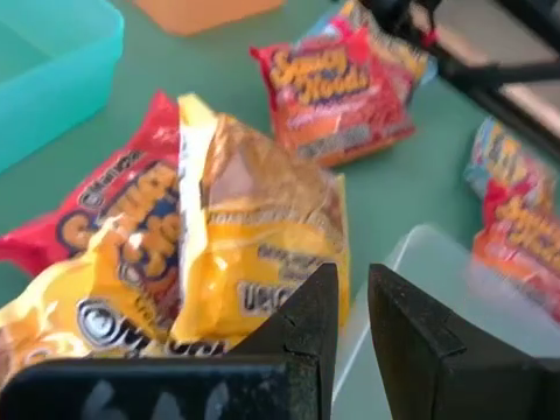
Looking at this photo, what's the depth of the tan bin at x=184, y=16 (centimeters)?
Around 33.2cm.
Give the distance from the end effector fingertips to the yellow packet at x=263, y=200. (Unit: centimeters)
Around 9.6cm.
How far is the teal bin at x=32, y=50 from my fingertips (centimeters)?
Around 29.8cm.
How far must the end effector travel sideways and vertically to aim directly at the tan bin at x=184, y=16 (centimeters)?
13.0cm to the left, then 10.6cm up.
